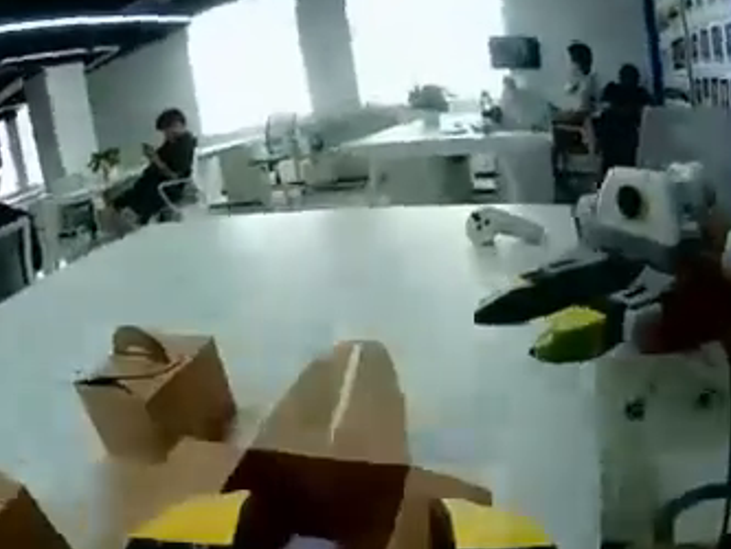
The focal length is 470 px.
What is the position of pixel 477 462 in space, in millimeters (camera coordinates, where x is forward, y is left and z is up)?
(322, -86, -140)

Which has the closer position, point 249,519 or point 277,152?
point 249,519

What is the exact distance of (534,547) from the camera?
0.081m

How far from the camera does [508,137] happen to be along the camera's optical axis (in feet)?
6.921

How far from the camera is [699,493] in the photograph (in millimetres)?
317

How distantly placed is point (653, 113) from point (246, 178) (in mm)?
3918

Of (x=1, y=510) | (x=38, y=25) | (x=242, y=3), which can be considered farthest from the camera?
(x=242, y=3)

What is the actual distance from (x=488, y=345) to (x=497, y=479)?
185 millimetres

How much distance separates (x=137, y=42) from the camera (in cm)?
469.3

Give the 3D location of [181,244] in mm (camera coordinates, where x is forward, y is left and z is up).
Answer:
(1022, 429, 71)

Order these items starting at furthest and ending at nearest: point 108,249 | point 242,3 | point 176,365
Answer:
point 242,3, point 108,249, point 176,365

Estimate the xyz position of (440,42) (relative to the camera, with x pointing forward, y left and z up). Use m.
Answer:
(3.887, -0.718, 2.142)

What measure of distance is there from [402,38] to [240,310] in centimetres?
409.9

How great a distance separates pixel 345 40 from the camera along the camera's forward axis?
4173 millimetres

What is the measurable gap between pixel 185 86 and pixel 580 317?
5500 millimetres

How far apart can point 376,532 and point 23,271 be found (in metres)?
1.718

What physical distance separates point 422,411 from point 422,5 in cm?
432.8

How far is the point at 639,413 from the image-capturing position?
1.234 metres

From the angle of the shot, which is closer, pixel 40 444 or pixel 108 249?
pixel 40 444

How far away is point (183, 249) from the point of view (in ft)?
3.244

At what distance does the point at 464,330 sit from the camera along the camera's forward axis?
19.79 inches

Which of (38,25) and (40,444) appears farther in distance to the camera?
(38,25)

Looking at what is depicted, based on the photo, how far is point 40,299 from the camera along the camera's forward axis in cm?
82.9
